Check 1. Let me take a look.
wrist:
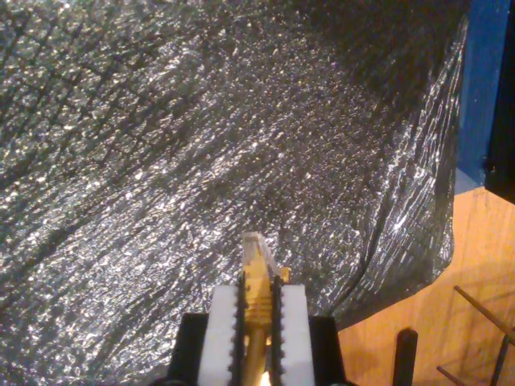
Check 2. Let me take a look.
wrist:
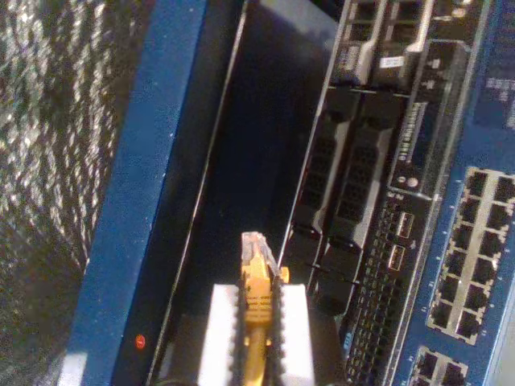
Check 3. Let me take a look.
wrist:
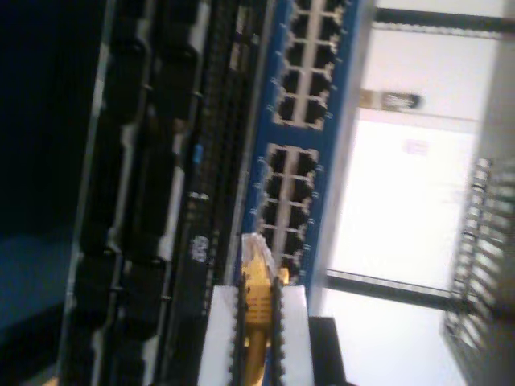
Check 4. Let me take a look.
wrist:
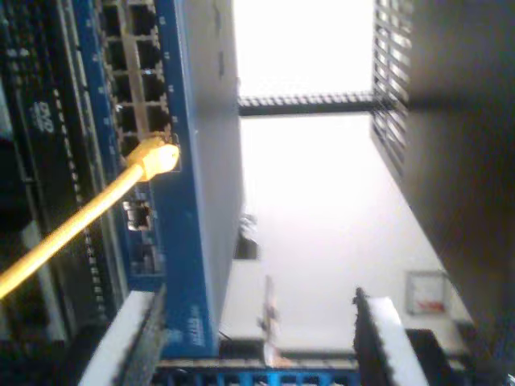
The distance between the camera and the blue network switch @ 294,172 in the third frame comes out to 10 inches.
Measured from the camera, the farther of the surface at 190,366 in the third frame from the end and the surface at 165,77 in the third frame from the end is the surface at 165,77 in the third frame from the end.
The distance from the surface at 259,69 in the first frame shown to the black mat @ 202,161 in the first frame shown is 2 inches.
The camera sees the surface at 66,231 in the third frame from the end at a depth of 12 inches.
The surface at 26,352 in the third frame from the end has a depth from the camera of 12 inches.
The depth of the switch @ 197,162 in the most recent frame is 9 inches.
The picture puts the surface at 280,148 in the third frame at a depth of 10 inches.
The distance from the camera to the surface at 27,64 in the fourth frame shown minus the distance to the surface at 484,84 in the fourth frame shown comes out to -3 inches.
